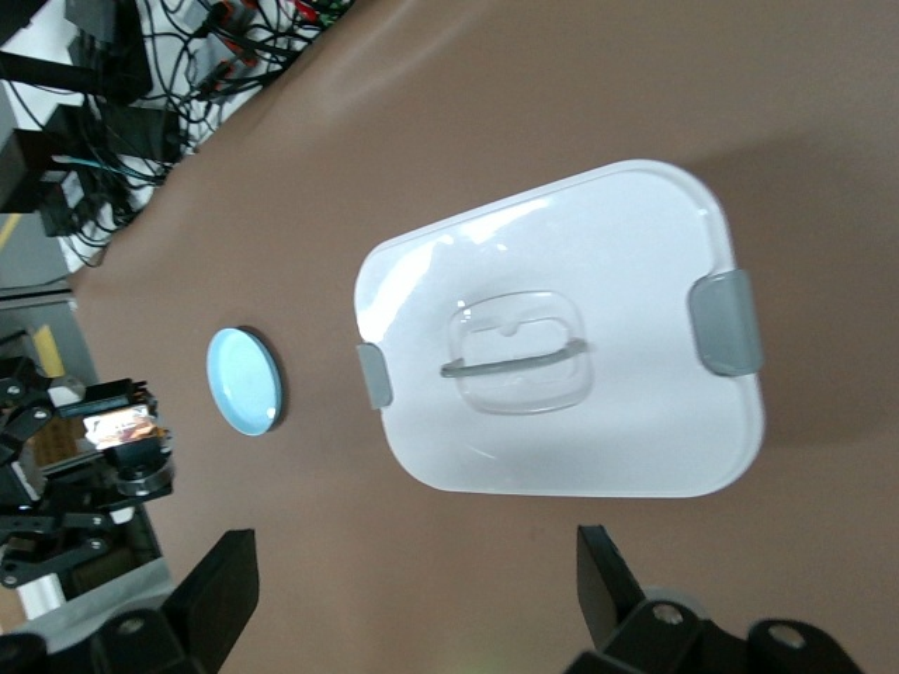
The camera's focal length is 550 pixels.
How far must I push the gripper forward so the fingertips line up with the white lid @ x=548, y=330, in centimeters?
25 centimeters.

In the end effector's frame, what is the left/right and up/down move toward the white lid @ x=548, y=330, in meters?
Right by 0.09 meters, up by 0.04 meters.

